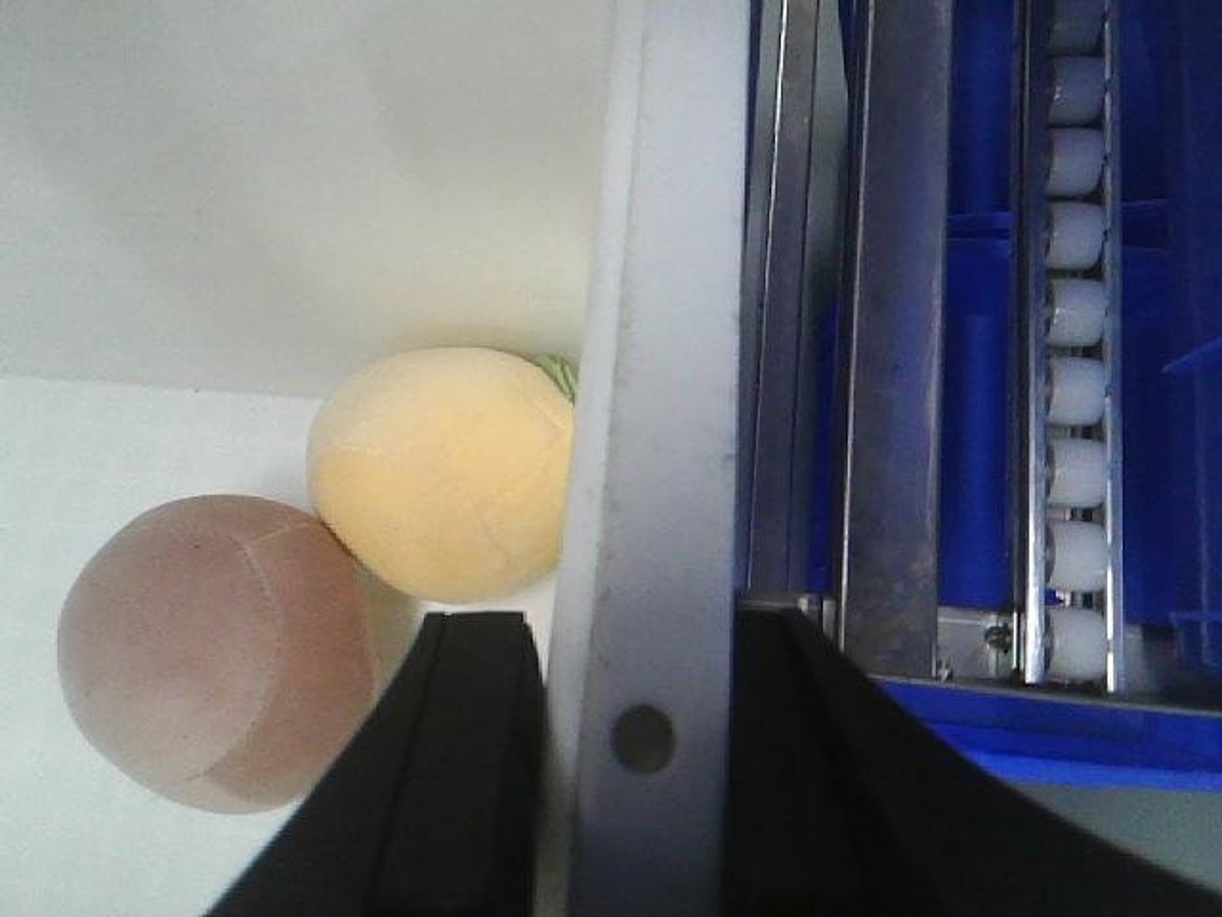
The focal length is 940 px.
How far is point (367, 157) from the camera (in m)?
0.22
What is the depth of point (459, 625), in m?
0.10
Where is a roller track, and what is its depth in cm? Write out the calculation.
Pixel: (1070, 344)
Opposite edges: (1018, 346), (1118, 345)
Size in the image = √((1118 − 1018)² + (346 − 345)²) = 100 px
Actual size ≈ 4.5 cm
Depth = focal length × actual size / size in the image = 940 × 4.5 / 100 = 42.3 cm
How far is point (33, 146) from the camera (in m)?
0.22
